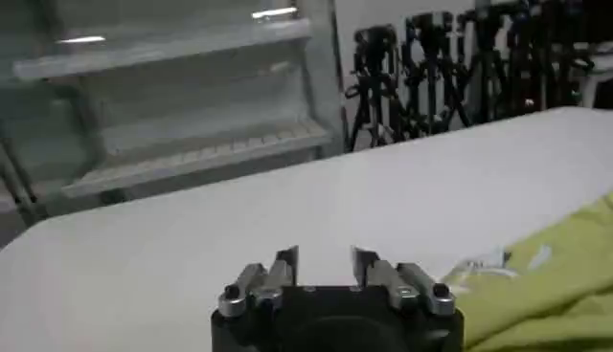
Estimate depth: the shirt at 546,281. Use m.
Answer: 0.266
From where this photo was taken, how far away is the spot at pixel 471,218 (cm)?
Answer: 38.6
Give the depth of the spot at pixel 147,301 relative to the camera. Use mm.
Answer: 334
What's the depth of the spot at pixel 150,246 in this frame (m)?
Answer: 0.444
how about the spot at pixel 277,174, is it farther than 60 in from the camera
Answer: no
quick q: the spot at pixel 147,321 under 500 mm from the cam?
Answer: yes
